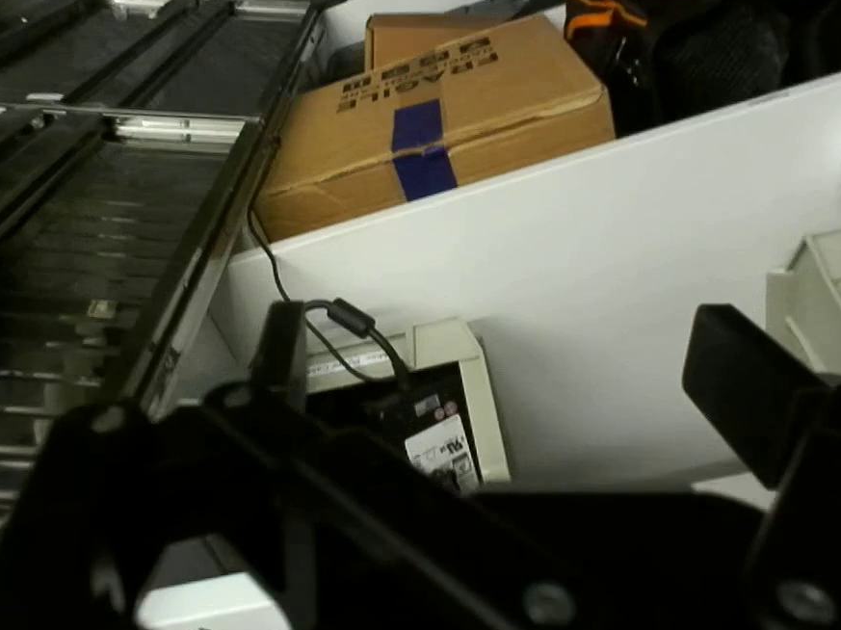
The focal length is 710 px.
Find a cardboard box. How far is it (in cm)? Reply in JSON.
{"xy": [476, 110], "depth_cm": 65.4}
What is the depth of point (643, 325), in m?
0.618
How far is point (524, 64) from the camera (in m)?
0.701
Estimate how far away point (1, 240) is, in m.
0.588
